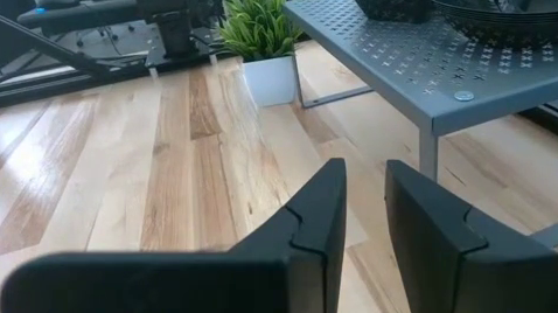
Measure how far the white pot @ (267, 74) is from the gripper's fingertips. [cm] Round it.
=> 39
Give me the range from the camera to the plant @ (260, 35). [cm] Round it.
=> 47
If you want to line up with the plant @ (260, 35), is it a left or a right move?
=> left
